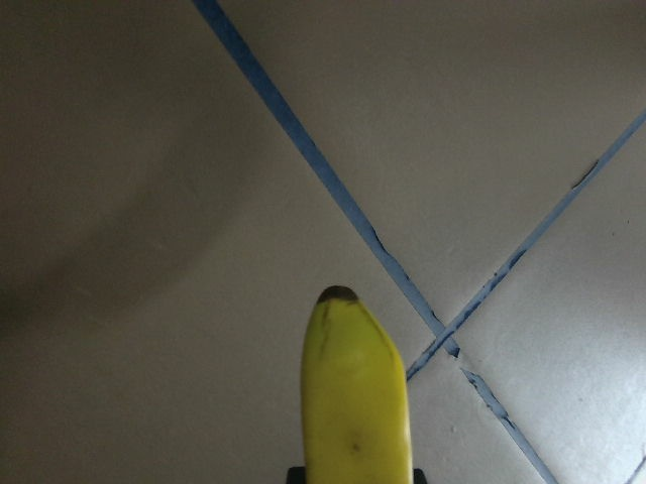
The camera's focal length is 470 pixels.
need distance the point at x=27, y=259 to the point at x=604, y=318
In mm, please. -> 473 millimetres
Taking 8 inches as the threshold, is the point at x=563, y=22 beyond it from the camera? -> yes
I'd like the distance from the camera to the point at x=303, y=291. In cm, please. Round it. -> 29 centimetres
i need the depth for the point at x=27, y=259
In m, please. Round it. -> 0.22 metres
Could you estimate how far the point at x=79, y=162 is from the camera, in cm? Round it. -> 22 centimetres
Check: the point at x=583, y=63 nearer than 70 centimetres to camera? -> yes
